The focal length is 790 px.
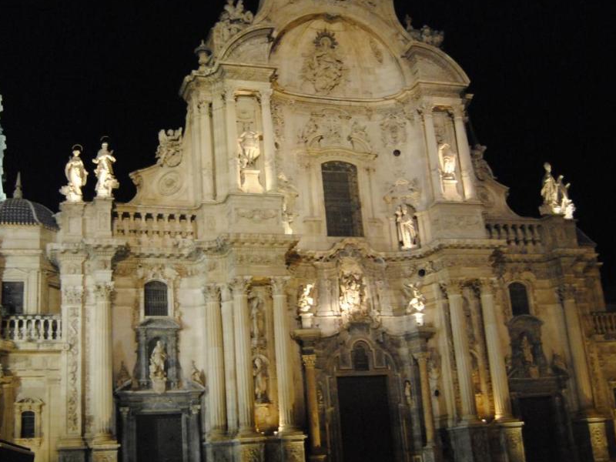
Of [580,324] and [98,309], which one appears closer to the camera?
[98,309]

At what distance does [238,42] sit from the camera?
2750cm

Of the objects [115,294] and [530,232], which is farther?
[530,232]

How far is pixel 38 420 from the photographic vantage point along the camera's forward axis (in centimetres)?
2438

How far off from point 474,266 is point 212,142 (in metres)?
10.0

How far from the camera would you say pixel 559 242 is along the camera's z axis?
29.7 m

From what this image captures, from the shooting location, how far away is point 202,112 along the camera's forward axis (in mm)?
27772

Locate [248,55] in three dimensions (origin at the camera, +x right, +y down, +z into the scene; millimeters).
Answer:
(-2099, -6165, 27563)

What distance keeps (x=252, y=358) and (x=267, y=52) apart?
10826mm

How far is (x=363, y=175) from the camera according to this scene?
29.7m

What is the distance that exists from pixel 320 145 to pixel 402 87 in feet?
13.3

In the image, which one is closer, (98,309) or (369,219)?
(98,309)

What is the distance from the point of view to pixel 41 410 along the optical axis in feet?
80.3

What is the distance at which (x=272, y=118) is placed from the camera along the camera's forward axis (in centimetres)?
2860

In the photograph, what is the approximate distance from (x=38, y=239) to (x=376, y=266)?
1353 cm

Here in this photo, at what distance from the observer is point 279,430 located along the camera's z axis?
2410 centimetres

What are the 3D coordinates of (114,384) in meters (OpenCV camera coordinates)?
(-5.99, 4.75, 24.17)

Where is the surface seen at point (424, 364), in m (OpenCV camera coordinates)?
(3.96, 4.56, 27.40)

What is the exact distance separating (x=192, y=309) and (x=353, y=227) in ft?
22.7

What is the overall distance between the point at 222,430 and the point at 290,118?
38.0 feet

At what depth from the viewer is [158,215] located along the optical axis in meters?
26.3
